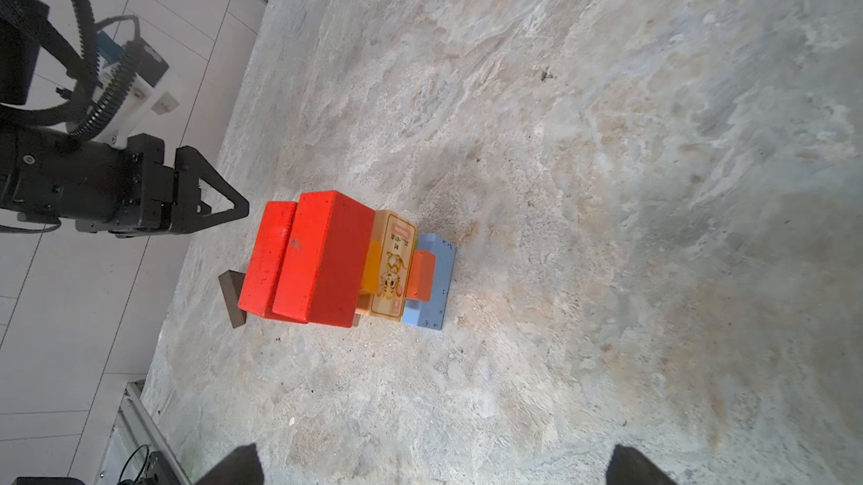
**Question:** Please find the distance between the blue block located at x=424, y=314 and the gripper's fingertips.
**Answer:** roughly 5.8 in

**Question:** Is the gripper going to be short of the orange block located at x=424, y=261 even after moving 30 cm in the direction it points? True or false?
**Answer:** false

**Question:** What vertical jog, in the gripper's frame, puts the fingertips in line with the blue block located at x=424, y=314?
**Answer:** 1.9 in down

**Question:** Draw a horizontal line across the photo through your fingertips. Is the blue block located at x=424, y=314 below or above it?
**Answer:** above

